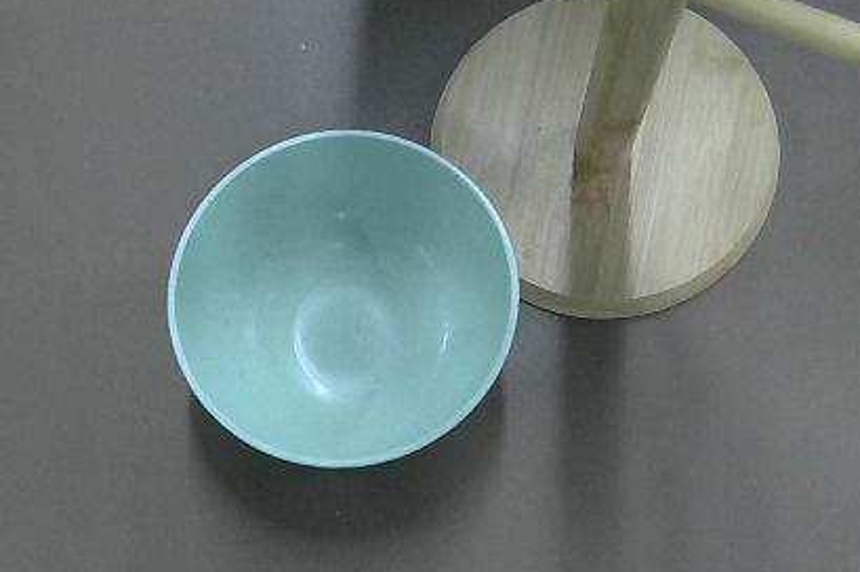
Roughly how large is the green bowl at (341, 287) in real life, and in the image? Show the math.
Physical size ≈ 13.3 cm
Opposite edges: (169, 298), (518, 298)
Size in the image = 518 − 169 = 349 px
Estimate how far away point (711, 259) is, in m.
0.410
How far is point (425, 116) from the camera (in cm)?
44.1
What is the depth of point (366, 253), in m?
0.416
